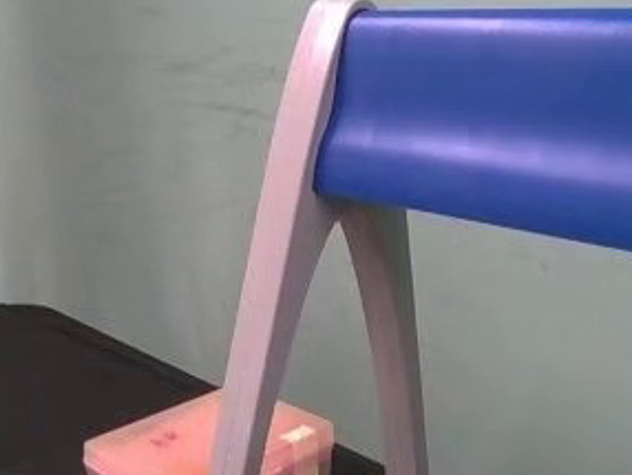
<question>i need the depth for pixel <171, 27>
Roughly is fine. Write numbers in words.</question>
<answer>One thousand sixty-nine millimetres.</answer>
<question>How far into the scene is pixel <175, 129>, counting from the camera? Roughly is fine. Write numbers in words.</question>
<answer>One thousand one hundred eight millimetres.</answer>
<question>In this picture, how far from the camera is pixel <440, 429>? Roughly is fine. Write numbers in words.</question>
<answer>Eight hundred seventy-seven millimetres.</answer>
